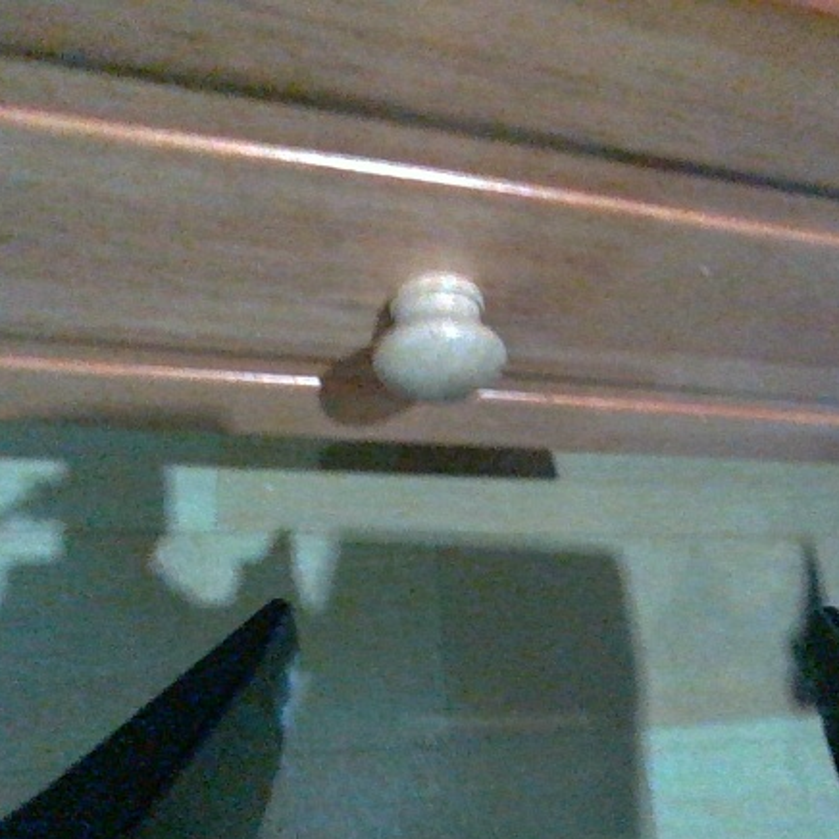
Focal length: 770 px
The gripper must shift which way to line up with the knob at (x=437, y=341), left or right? left
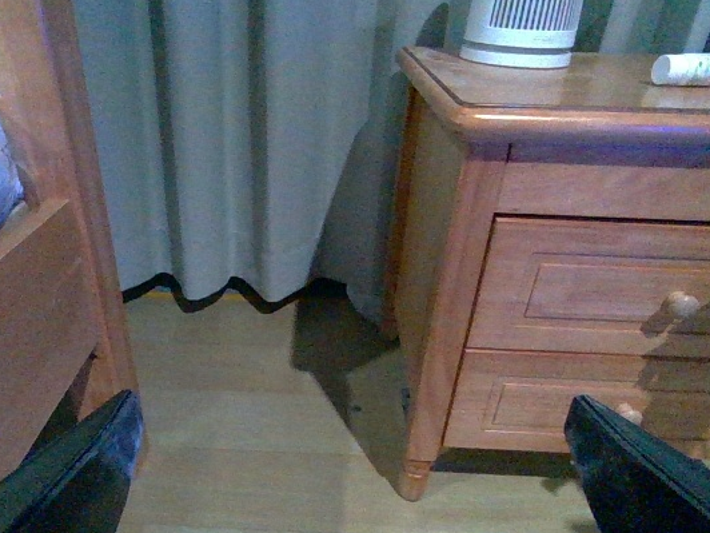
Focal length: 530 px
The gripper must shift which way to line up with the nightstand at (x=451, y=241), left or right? right
